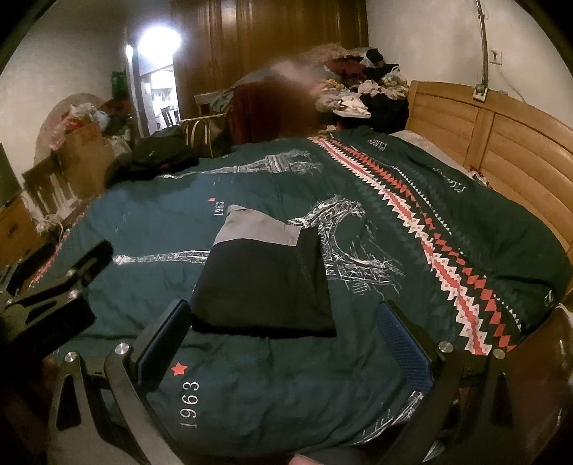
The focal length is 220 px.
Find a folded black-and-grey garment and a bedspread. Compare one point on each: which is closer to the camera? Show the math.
Folded black-and-grey garment: at (265, 282), depth ≈ 41.2 cm
Bedspread: at (287, 386), depth ≈ 28.6 cm
Depths: 28.6 < 41.2
Closer to the camera: bedspread
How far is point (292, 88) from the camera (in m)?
1.31
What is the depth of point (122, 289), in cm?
42.7
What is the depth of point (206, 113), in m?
1.71
